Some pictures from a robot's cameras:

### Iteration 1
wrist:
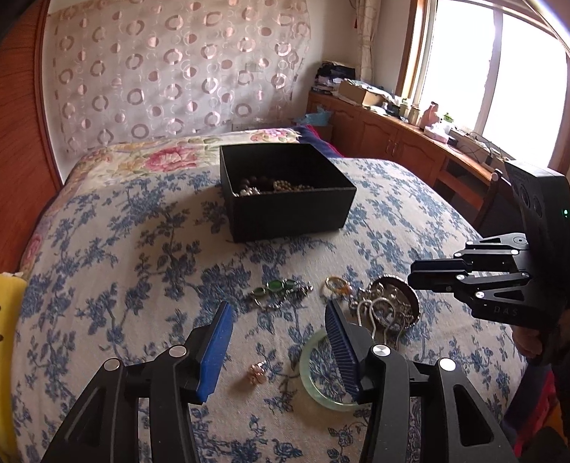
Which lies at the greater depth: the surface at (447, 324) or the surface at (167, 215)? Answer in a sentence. That's the surface at (167, 215).
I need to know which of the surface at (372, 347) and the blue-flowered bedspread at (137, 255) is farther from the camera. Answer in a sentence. That would be the blue-flowered bedspread at (137, 255).
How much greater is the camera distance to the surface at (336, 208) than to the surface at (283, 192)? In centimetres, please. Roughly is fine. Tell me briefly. Around 3 cm deeper.

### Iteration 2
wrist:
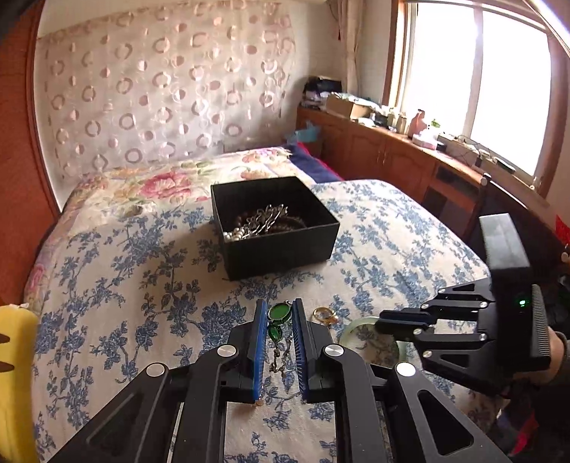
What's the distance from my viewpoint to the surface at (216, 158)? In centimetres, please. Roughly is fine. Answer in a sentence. I'd say 130 cm.
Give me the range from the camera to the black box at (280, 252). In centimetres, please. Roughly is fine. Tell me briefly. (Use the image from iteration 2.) Depth: 25 cm.
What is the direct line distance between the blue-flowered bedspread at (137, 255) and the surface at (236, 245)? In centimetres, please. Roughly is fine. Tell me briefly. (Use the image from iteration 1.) Approximately 11 cm.
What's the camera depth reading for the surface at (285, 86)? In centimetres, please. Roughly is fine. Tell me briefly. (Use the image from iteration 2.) Depth: 192 cm.
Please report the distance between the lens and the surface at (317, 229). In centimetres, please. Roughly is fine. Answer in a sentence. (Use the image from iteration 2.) It's 24 cm away.
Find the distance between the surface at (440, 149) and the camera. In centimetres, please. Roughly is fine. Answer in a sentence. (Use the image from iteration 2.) It's roughly 130 cm from the lens.
